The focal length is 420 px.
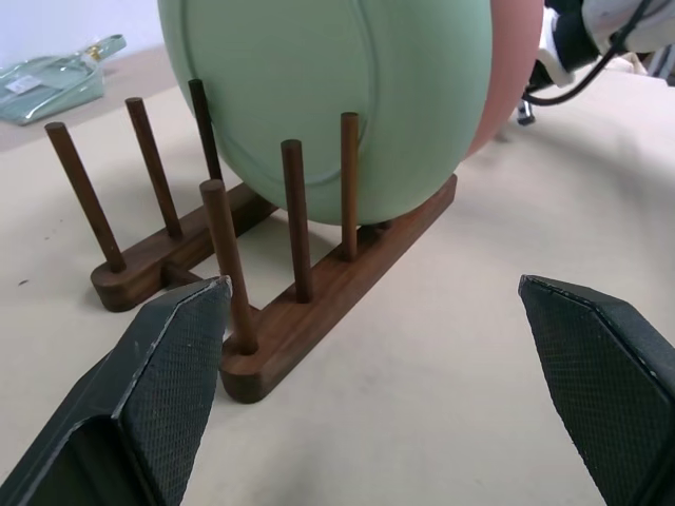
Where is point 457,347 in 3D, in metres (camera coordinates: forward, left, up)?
(0.197, -0.057, -0.043)

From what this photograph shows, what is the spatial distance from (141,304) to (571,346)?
21.0 centimetres

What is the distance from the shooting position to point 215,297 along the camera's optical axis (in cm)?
9.5

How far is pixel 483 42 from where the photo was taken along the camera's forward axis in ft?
0.522

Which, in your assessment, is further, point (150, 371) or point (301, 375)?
point (301, 375)

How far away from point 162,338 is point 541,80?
0.388 metres

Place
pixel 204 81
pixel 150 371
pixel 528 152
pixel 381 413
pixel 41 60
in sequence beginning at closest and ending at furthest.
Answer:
pixel 150 371
pixel 381 413
pixel 204 81
pixel 528 152
pixel 41 60

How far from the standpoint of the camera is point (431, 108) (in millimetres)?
168

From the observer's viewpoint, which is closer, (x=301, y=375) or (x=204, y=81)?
(x=301, y=375)

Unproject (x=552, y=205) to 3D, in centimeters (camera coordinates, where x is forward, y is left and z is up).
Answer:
(29.6, -15.4, 3.7)

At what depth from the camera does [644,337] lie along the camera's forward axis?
67mm

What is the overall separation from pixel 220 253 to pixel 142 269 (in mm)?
96

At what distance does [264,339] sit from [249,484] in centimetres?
5.6

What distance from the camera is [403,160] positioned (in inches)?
7.42

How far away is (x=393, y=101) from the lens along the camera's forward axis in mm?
171

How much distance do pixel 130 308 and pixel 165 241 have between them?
0.139 ft

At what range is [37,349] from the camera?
0.200 meters

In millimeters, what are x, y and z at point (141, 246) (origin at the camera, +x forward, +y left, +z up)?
(237, 111, 6)

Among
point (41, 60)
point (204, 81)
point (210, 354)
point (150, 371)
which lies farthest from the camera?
point (41, 60)

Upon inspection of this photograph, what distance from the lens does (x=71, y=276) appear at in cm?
24.2

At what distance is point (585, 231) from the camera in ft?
0.884

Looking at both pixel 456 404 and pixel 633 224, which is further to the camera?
pixel 633 224

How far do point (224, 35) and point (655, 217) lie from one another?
0.296 m
